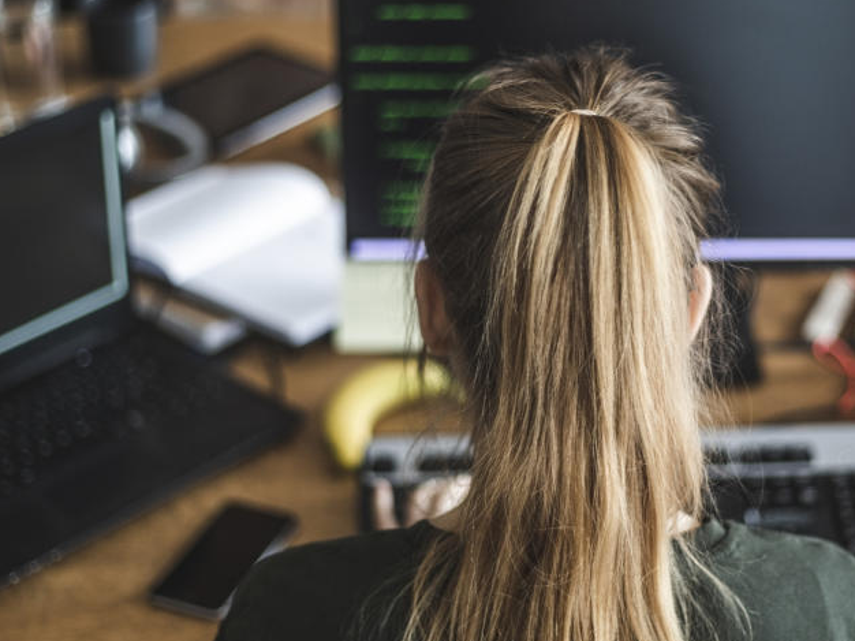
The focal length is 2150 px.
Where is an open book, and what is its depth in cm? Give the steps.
Pixel: (246, 245)
Opposite edges: (131, 201), (339, 280)
Size in pixels = √((339 − 131)² + (280 − 201)²) = 222 px
Real size ≈ 19.1 cm
Distance = focal length × real size ÷ size in pixels = 2150 × 19.1 ÷ 222 = 185.0 cm
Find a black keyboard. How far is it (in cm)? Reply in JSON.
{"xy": [772, 485], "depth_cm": 158.6}
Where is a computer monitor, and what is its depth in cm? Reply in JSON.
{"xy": [689, 17], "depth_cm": 166.1}
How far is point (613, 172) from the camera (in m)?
1.243
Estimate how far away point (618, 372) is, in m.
1.261
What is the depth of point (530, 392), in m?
1.264
